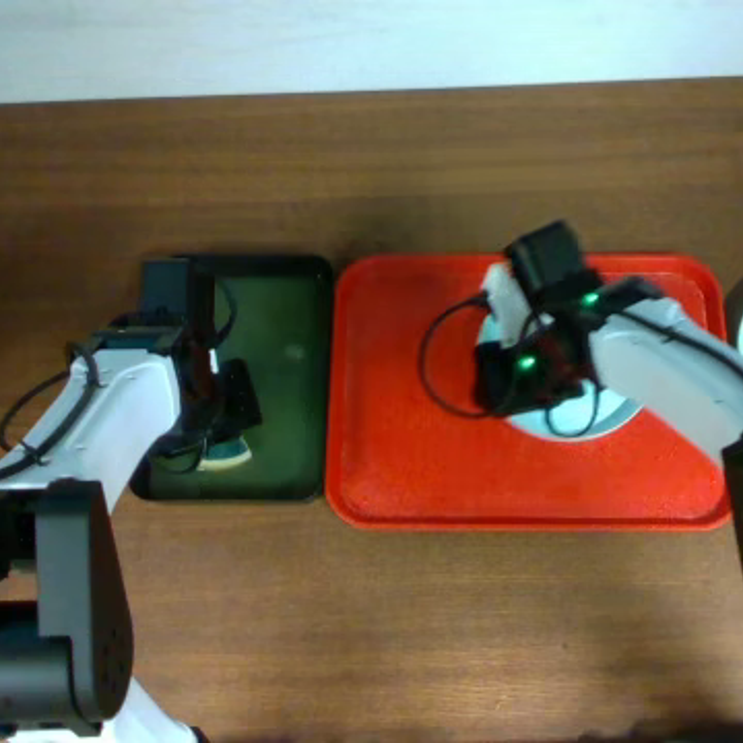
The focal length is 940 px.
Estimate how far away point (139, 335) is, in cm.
66.7
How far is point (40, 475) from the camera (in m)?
0.493
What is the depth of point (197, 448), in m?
0.844
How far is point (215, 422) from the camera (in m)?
0.814
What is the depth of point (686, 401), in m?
0.576
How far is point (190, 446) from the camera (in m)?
0.836
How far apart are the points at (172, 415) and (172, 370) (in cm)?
3.1
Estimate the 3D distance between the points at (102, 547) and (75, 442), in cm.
7.8
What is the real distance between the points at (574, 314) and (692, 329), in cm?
9.2
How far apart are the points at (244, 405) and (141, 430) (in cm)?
24.2
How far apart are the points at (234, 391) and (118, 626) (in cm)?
36.8
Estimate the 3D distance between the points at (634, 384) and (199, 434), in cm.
38.9
